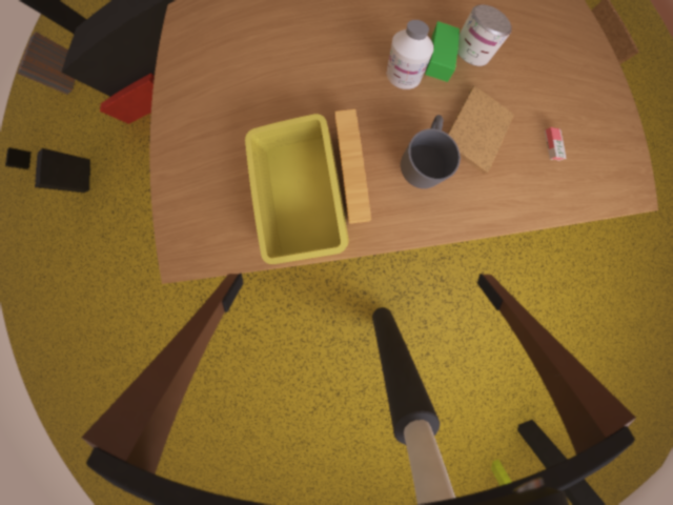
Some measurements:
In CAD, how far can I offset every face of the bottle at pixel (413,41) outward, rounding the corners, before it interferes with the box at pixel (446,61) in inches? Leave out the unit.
0.3
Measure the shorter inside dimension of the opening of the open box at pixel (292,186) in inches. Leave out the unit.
3.9
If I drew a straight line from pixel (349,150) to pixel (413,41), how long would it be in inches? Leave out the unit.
7.4
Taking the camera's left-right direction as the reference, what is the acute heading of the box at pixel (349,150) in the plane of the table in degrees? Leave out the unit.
83
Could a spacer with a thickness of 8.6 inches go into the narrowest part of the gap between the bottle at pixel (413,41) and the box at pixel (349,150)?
no
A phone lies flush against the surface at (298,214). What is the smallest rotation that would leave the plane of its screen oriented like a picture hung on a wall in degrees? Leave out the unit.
90
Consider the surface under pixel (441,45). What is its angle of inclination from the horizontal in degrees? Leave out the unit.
0
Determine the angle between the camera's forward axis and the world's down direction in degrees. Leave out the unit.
5
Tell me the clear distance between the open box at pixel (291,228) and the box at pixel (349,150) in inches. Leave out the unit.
0.2
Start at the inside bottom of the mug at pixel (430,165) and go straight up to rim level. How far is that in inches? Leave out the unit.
2.6
